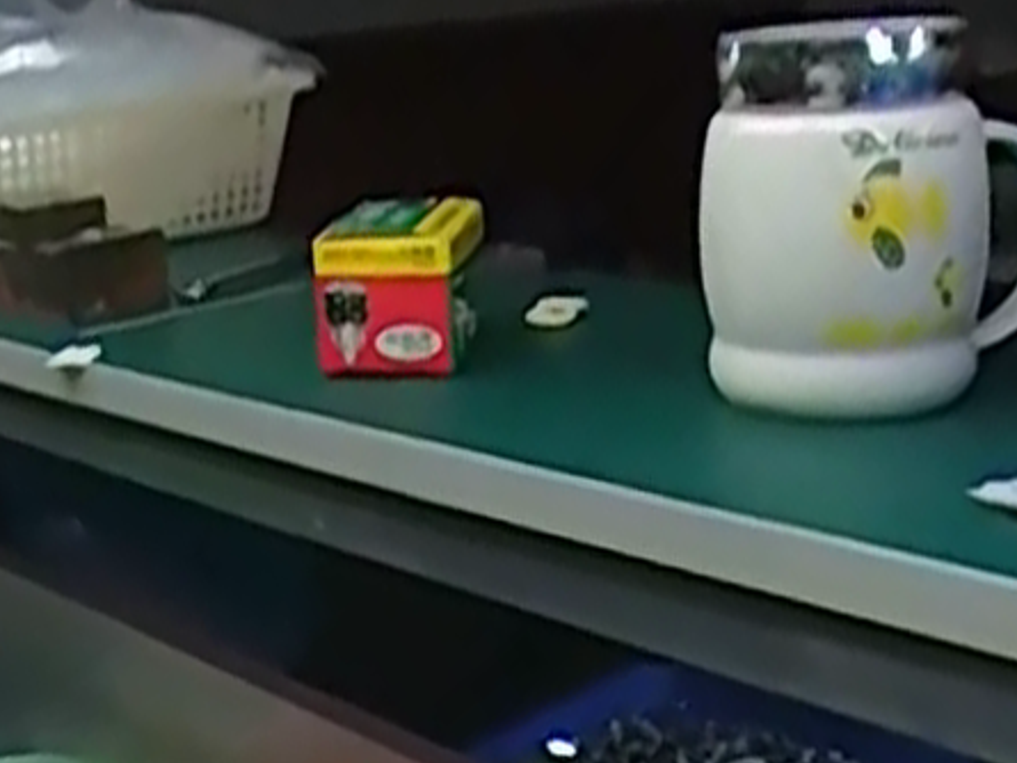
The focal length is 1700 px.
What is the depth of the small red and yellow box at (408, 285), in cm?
65.6
